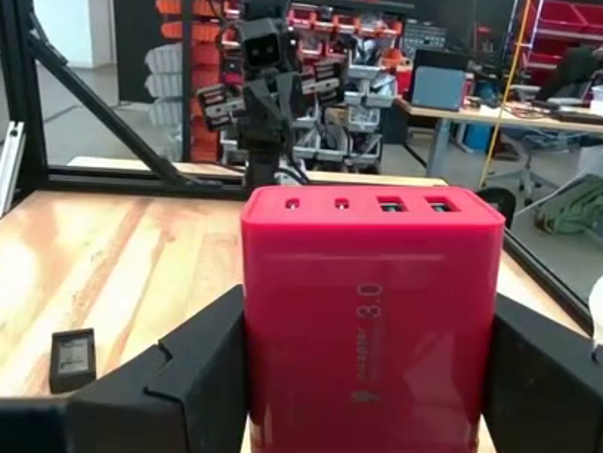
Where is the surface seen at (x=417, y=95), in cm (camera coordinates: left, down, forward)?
(-52.2, -58.7, 214.0)

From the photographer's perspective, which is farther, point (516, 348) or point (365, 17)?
point (365, 17)

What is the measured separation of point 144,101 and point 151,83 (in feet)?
3.785

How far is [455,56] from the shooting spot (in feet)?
6.818

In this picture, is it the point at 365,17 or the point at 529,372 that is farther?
the point at 365,17

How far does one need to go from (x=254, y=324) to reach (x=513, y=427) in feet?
0.156

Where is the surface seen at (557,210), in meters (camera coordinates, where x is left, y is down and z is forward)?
(-1.462, -0.088, 2.694)

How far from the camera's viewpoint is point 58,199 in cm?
72.9

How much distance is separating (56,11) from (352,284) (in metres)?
5.246

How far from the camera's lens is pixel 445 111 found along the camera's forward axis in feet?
6.981

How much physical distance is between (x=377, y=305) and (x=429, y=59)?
7.208 ft

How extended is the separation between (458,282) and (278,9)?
58.9 cm

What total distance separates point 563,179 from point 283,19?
3238mm

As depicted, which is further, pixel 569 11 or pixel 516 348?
pixel 569 11

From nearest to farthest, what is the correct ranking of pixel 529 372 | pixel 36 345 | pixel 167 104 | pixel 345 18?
pixel 529 372 < pixel 36 345 < pixel 345 18 < pixel 167 104

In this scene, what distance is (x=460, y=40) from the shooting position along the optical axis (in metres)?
3.572

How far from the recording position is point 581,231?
2.757 m

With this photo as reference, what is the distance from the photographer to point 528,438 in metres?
0.076

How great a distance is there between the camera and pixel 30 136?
71.8cm

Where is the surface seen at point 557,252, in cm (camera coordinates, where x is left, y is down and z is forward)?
(-137.9, 14.0, 254.3)

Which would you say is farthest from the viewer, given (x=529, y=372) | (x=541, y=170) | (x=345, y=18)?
(x=541, y=170)

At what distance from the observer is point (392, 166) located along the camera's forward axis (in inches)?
124.04

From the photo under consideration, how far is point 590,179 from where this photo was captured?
267.4 centimetres
